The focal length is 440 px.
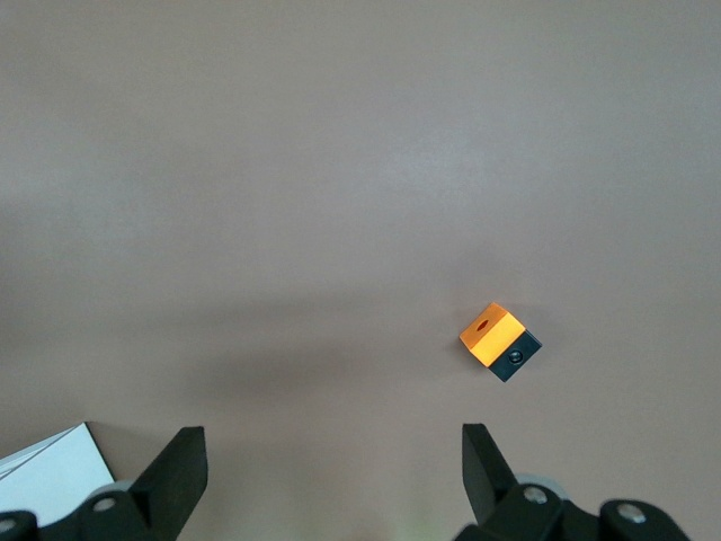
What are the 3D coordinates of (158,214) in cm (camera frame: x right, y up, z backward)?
(-29.6, 8.3, -62.7)

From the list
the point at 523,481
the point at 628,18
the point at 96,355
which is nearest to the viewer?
the point at 523,481

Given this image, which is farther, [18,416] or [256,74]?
[18,416]

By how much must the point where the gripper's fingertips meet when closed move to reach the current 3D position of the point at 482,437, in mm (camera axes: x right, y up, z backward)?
(48, 8, 28)

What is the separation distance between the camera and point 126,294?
0.642 meters

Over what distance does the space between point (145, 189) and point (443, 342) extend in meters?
0.483

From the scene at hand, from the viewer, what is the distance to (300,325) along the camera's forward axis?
0.642m

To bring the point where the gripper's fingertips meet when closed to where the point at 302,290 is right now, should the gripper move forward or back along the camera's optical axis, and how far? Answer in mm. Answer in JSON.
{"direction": "forward", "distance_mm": 472}

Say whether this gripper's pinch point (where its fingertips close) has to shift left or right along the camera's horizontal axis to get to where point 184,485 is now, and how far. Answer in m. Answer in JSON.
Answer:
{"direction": "left", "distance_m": 0.046}

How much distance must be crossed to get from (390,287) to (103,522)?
0.544 m

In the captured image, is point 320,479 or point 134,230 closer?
point 134,230

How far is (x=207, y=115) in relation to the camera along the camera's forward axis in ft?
1.996

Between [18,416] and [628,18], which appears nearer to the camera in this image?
[628,18]

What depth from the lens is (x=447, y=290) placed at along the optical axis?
63.0 centimetres

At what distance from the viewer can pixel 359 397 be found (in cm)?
65.4

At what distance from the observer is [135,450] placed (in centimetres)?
67.0

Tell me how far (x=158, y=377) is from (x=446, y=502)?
19.00 inches

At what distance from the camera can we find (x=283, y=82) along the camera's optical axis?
1.970 feet

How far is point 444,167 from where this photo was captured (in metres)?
0.610

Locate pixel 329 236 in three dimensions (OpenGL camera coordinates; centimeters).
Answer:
(-4.8, 5.2, -62.5)

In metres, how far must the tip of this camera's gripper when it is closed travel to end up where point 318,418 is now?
0.525

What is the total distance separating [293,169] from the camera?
0.615 metres

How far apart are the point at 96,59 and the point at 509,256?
0.644 m

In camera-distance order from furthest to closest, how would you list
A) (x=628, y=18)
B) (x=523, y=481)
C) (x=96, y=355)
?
(x=96, y=355)
(x=628, y=18)
(x=523, y=481)

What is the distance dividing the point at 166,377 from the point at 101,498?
23.68 inches

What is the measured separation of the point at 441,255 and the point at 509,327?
13.9cm

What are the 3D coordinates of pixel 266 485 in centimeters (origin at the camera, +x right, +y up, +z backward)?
(-15.1, -33.1, -67.4)
